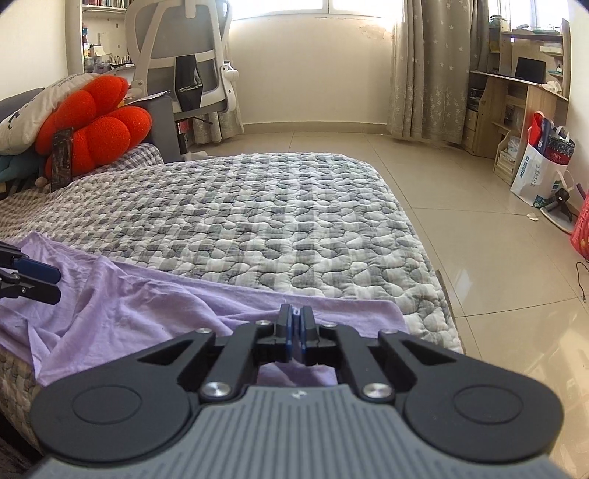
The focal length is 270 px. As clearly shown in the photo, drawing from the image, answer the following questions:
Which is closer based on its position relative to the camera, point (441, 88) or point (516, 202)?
point (516, 202)

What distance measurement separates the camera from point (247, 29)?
67.42 inches

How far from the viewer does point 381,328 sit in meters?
0.17

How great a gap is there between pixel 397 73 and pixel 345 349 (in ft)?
7.08

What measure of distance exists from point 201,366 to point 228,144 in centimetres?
209.4

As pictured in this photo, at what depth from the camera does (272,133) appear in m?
2.14

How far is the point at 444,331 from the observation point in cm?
16.9

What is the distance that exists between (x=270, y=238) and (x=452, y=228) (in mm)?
974

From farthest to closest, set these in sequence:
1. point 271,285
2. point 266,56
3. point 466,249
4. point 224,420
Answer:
point 266,56
point 466,249
point 271,285
point 224,420

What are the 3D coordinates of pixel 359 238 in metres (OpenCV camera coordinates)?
(0.059, -0.006, 0.255)

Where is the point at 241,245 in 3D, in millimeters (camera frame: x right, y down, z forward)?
(-51, 0, 251)

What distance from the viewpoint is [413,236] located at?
10.14 inches

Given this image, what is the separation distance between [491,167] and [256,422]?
2.23 m

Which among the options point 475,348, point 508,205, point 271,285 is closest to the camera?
point 271,285

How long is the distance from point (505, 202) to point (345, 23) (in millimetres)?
1772

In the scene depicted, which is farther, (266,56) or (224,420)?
(266,56)

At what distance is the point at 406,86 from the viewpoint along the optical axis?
5.494 feet

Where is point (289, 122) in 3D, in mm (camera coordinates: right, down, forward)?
(-64, -1023, 2146)

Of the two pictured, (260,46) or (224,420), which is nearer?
(224,420)

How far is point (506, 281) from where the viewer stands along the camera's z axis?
0.72m

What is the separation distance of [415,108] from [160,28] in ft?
5.89

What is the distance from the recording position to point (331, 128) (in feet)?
7.03

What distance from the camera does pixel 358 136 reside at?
2.06 meters
